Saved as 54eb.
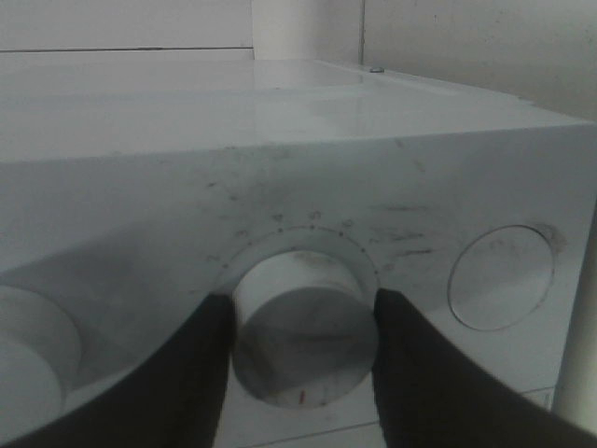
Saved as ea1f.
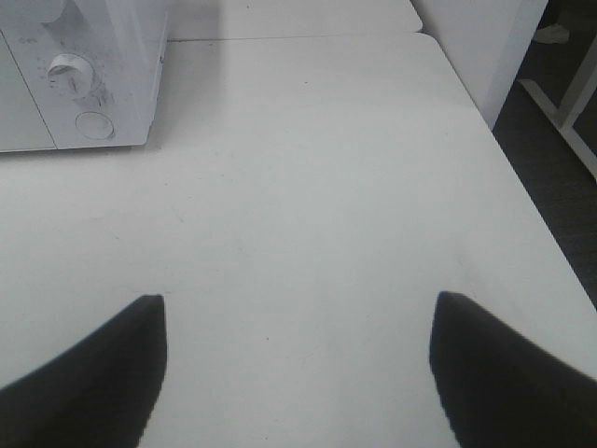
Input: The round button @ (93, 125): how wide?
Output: around 3.5 cm
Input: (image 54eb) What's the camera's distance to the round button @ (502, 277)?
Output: around 14.0 cm
